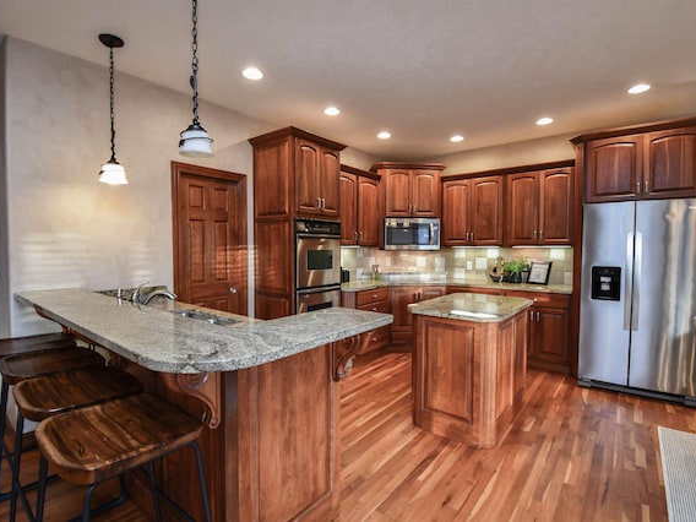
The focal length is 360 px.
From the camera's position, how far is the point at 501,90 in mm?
3153

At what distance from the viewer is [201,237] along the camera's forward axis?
3.49 m

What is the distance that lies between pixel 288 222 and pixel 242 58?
1.43 meters

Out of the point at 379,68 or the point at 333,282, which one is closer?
the point at 379,68

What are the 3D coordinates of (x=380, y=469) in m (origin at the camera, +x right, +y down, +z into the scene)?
(0.20, 1.30, 2.26)

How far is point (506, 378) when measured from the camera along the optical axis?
8.81ft

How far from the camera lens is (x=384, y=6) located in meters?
2.07

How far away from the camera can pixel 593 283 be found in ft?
11.5

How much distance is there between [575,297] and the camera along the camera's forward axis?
12.4 feet

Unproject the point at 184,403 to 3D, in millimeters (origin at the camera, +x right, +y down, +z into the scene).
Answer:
(-686, 599, 1536)

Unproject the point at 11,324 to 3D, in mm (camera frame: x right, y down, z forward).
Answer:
(-2269, 425, 2492)

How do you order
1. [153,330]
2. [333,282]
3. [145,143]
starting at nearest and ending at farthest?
1. [153,330]
2. [145,143]
3. [333,282]

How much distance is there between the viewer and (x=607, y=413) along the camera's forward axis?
2988mm

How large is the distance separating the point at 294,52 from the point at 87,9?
1216 mm

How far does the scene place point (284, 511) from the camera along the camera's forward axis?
1.62 meters

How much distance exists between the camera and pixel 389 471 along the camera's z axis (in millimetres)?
2242

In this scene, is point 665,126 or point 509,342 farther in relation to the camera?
point 665,126

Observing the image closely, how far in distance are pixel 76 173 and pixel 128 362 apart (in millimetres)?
1620

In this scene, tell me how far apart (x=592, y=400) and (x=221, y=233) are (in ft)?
12.7

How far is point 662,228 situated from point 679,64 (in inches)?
53.4

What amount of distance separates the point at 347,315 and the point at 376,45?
1906 millimetres

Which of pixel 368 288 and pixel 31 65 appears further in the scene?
pixel 368 288

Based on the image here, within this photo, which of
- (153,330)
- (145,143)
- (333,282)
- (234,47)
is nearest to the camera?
(153,330)
